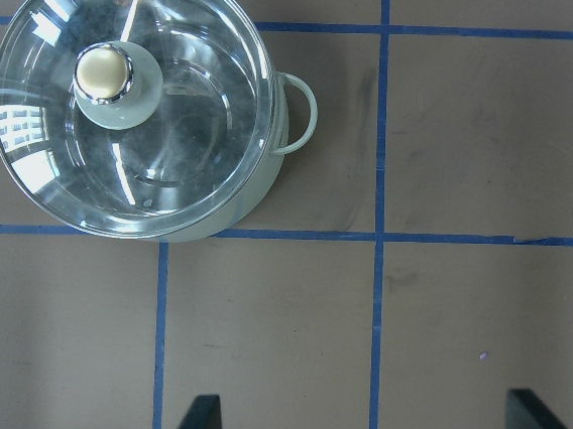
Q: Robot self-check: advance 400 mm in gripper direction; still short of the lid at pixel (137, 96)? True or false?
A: False.
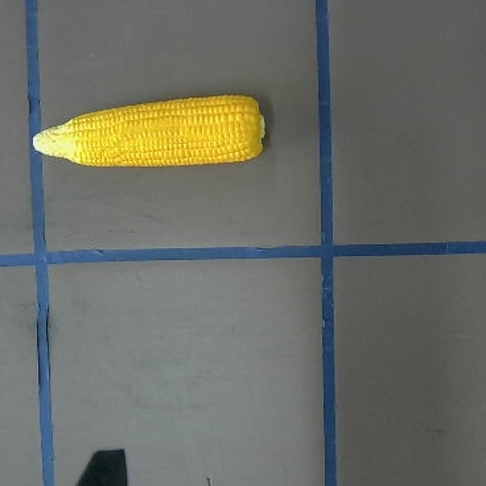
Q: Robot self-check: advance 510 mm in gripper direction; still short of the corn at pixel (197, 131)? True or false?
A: False.
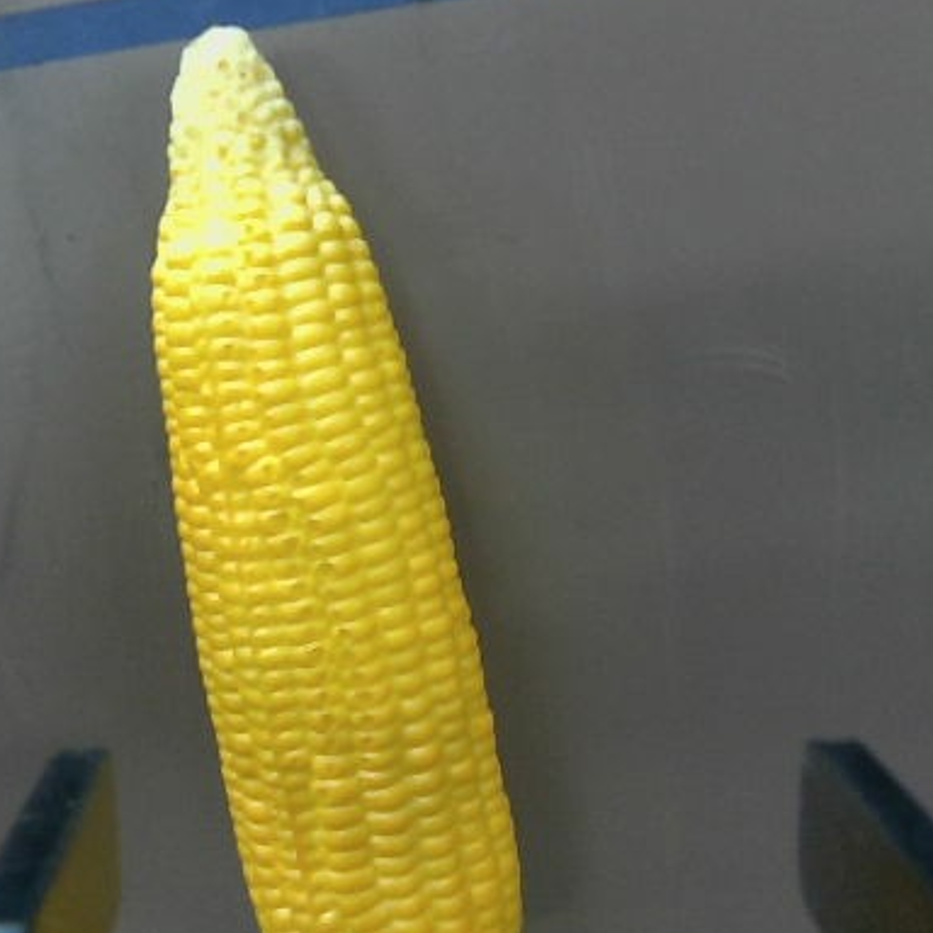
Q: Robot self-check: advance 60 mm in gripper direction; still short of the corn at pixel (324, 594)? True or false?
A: False.
